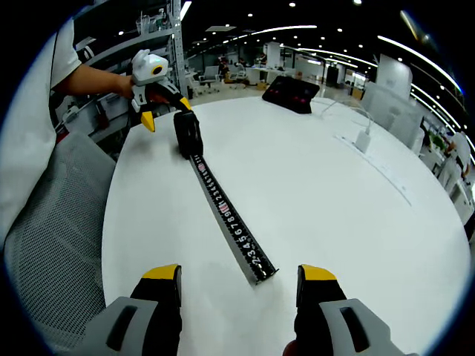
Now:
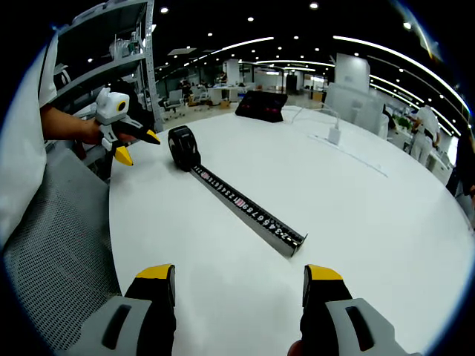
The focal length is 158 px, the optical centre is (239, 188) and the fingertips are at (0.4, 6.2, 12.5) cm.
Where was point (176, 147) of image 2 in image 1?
[179, 131]
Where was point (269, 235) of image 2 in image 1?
[240, 254]
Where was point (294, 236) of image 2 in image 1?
[265, 264]
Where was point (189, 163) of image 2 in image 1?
[189, 151]
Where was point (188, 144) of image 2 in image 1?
[189, 131]
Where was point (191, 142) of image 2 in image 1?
[193, 129]
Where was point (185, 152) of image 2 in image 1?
[186, 139]
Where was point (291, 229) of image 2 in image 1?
[265, 255]
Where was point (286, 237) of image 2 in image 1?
[257, 263]
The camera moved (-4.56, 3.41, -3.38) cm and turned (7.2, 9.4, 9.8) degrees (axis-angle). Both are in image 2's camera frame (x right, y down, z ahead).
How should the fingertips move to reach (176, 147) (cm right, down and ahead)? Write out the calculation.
In image 1: (179, 131)
Lens distortion: small
With the camera's turn undone = (179, 131) rotated by (-7.2, -9.4, -9.8) degrees = (142, 162)
Parallax in x = 142 − 176 = -34 px
Pixels from centre = 142 − 239 = -97 px
Depth = (focal length × move right − pixels from centre × move ahead) ÷ parallax = (158 × (-4.56) − (-97) × (-3.38)) ÷ (-34) = (-720.48 − 327.86) ÷ (-34) = -1048.34 ÷ (-34) = 30.8 cm
Right of the camera ≈ -13.4 cm
Down from the camera ≈ -8.7 cm
From the fingertips = (right, down, depth) − fingertips = (-13.4, -8.7, 30.8) − (0.4, 6.2, 12.5) = (-13.8, -14.9, 18.3) cm
Would closing now pinch that exact spot? no
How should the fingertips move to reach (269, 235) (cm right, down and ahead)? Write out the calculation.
In image 1: (240, 254)
Lens distortion: small
With the camera's turn undone = (240, 254) rotated by (-7.2, -9.4, -9.8) degrees = (227, 280)
Parallax in y = 280 − 235 = 45 px
Pixels from centre = 280 − 188 = 92 px
Depth = (focal length × move down − pixels from centre × move ahead) ÷ parallax = (158 × 3.41 − 92 × (-3.38)) ÷ 45 = (538.78 − (-310.96)) ÷ 45 = 849.74 ÷ 45 = 18.9 cm
Right of the camera ≈ 3.7 cm
Down from the camera ≈ 5.9 cm
From the fingertips = (right, down, depth) − fingertips = (3.7, 5.9, 18.9) − (0.4, 6.2, 12.5) = (3.3, -0.3, 6.4) cm
Would closing now pinch that exact spot? no
